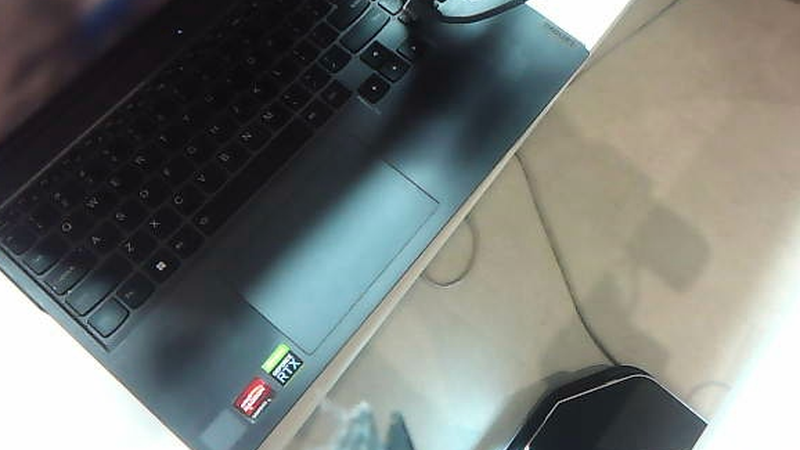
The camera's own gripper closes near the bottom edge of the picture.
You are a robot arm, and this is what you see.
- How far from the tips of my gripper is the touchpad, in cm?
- It measures 29.9 cm.
